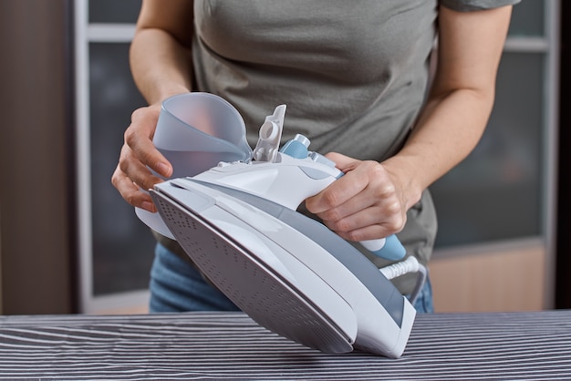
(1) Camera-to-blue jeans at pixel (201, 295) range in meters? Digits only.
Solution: 1.4
